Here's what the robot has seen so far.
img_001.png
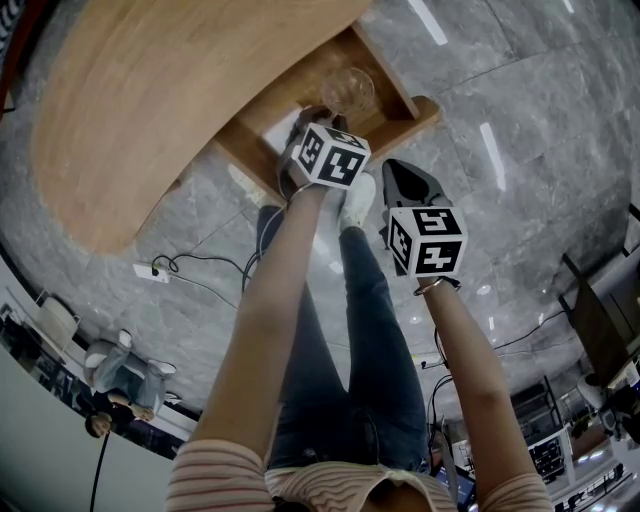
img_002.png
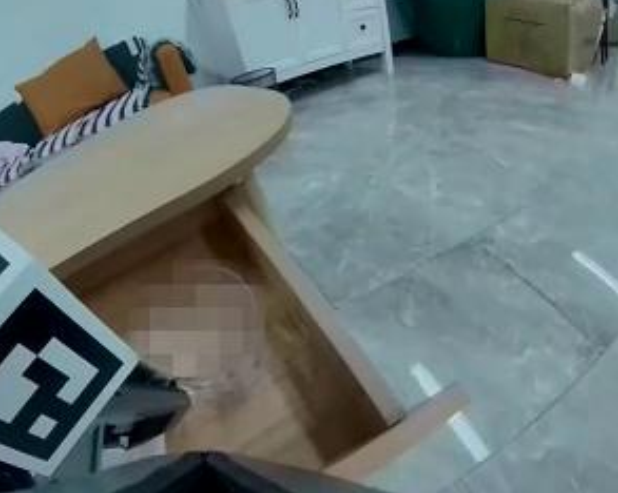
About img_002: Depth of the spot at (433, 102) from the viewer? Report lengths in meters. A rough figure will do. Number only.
1.6
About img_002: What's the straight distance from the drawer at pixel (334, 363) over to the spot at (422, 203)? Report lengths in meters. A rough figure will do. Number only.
0.8
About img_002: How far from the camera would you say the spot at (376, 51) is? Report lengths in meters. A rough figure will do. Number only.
2.0
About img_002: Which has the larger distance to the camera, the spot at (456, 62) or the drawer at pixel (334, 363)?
spot at (456, 62)
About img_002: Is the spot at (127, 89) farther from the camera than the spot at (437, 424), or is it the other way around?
spot at (127, 89)
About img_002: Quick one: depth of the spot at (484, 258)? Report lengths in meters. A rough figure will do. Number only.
0.8
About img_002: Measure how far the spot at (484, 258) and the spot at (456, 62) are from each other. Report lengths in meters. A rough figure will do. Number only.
2.0
